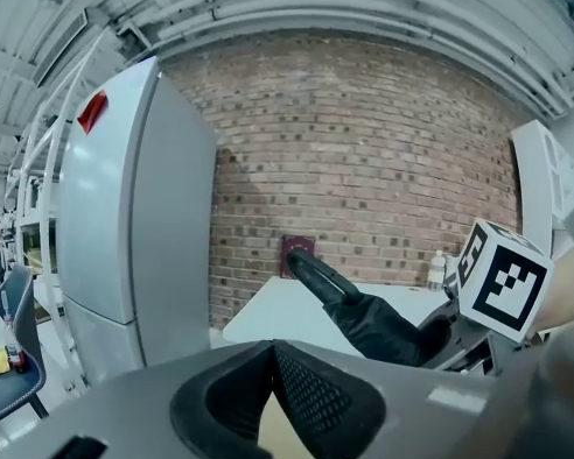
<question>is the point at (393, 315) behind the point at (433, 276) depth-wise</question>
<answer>No.</answer>
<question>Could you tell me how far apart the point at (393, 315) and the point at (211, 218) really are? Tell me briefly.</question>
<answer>About 97.7 cm, straight-line.</answer>
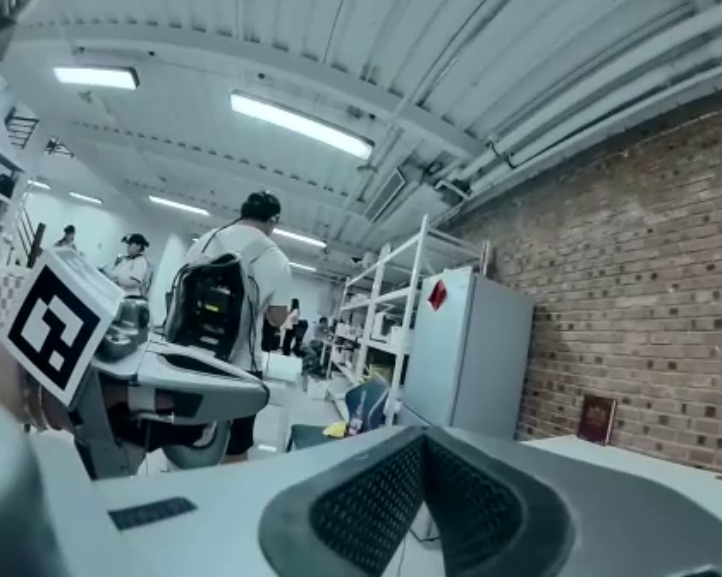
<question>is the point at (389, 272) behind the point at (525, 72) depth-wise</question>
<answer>Yes.</answer>
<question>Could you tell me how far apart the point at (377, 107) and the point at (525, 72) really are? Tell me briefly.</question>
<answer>About 109.5 cm, straight-line.</answer>
